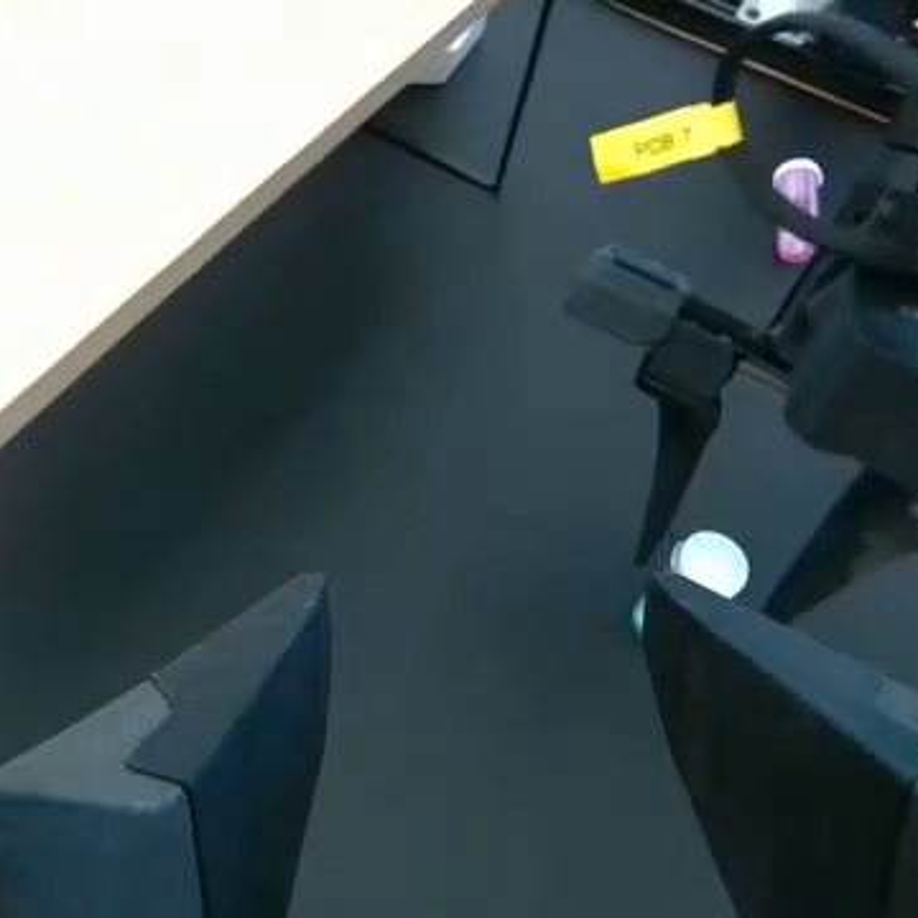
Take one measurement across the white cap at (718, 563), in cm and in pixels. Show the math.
True span: about 2.8 cm
Endpoints: (679, 544), (748, 578)
Span in the image = sqrt((748 - 679)^2 + (578 - 544)^2) = 77 px
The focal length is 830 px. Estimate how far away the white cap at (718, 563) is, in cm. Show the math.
Depth = focal length * true span / span in the image = 830 * 2.8 / 77 = 30.2 cm
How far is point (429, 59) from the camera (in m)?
0.32
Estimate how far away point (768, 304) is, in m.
0.46
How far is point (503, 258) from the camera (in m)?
0.46
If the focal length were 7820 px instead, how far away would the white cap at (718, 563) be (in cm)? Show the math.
Depth = focal length * true span / span in the image = 7820 * 2.8 / 77 = 284.4 cm
